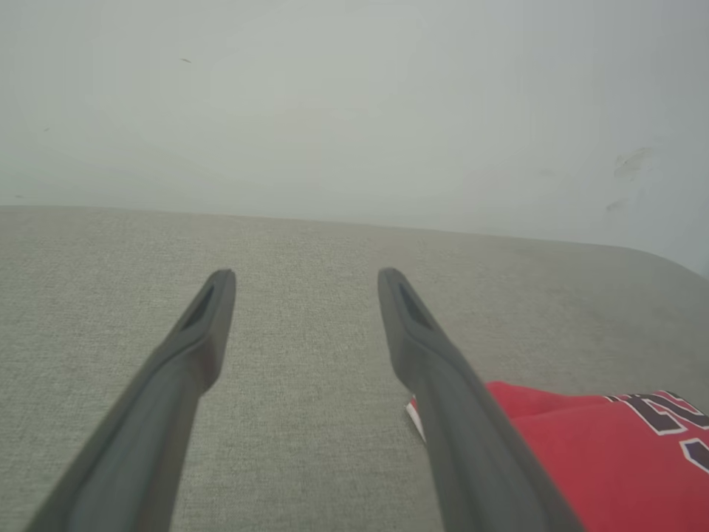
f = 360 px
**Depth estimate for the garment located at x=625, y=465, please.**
21.1 cm

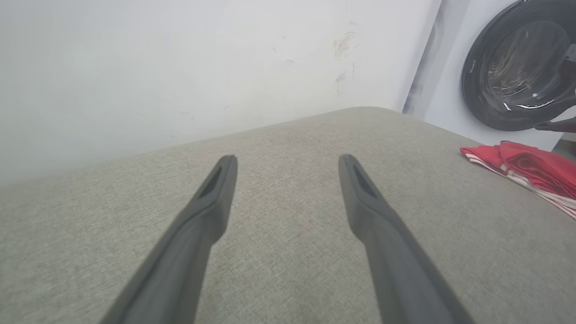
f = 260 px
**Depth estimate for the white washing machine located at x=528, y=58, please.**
81.4 cm

